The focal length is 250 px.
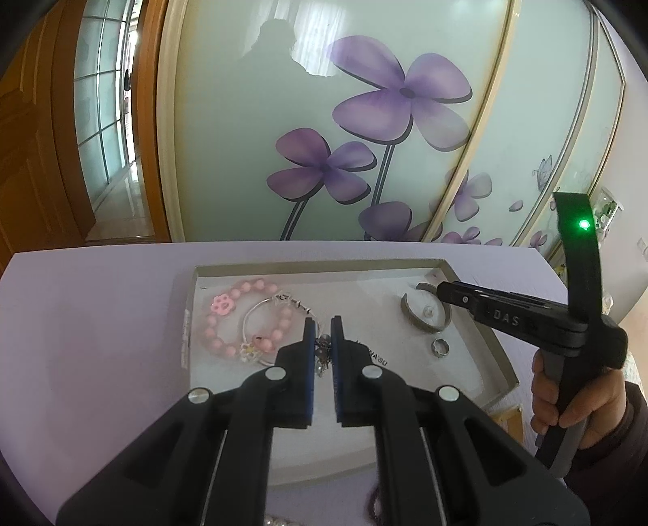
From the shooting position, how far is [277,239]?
2.376ft

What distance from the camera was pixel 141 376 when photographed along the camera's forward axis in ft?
0.485

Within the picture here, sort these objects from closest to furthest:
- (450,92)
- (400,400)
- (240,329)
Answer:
(400,400), (240,329), (450,92)

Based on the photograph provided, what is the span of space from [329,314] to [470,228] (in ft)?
3.311

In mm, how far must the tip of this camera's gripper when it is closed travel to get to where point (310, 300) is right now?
111

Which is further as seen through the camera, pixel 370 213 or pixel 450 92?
pixel 370 213

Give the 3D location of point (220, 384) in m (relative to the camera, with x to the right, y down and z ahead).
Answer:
(-0.079, 0.093, 0.164)

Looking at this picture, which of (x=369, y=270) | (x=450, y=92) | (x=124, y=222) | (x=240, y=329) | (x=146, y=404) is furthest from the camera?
(x=124, y=222)

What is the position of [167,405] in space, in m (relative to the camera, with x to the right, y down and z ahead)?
(-0.119, 0.108, 0.140)

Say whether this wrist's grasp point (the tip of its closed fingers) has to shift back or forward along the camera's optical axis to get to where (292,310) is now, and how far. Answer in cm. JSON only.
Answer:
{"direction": "forward", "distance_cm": 9.7}

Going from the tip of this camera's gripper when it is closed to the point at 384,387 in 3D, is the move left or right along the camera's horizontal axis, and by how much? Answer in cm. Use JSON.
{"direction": "right", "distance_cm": 1.9}

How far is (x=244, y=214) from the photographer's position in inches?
24.99

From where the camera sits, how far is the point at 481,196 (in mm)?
840

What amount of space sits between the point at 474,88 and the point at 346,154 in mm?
448

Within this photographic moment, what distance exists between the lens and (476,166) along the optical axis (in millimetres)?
719

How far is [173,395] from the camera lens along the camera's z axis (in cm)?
14.7

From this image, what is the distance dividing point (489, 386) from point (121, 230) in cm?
195.2

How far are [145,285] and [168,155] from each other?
0.392m

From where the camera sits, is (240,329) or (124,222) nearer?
(240,329)

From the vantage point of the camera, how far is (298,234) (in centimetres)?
73.2

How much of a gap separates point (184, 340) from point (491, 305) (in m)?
0.214

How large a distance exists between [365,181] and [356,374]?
638 mm

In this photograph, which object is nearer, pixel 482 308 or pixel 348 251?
pixel 482 308

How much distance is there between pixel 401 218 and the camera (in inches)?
30.65

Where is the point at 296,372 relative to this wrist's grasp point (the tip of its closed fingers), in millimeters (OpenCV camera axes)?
(-9, 2, -52)

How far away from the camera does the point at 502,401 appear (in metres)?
0.190

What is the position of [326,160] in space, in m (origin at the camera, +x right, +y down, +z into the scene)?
(0.009, -0.258, 0.579)
